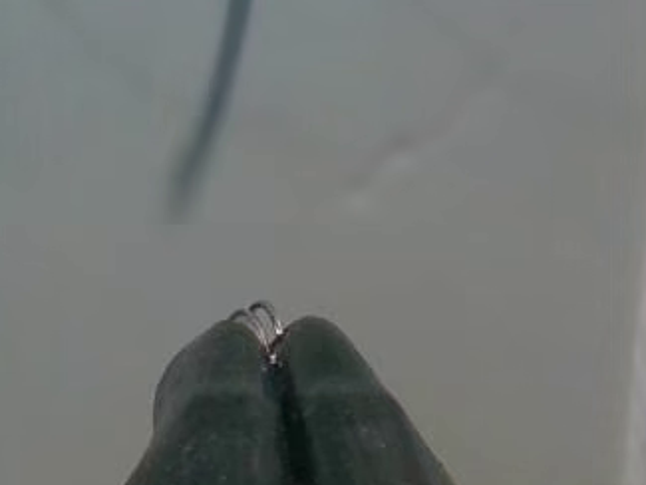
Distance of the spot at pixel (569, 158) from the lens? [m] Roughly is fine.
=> 0.13
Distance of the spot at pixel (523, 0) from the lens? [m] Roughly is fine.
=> 0.12
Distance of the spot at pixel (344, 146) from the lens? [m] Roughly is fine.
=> 0.13
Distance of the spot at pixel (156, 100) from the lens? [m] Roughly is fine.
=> 0.14
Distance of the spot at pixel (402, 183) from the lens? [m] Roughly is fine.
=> 0.13
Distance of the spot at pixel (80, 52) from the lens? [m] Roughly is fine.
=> 0.14
